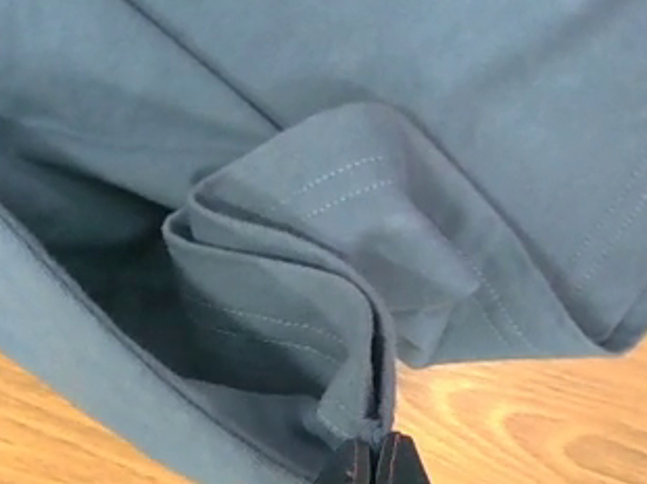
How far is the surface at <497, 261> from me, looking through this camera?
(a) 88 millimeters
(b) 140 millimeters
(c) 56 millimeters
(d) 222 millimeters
d
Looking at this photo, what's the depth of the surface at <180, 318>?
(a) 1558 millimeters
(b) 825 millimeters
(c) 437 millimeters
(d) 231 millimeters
d
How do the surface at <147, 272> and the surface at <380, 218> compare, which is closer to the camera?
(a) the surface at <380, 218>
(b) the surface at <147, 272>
a
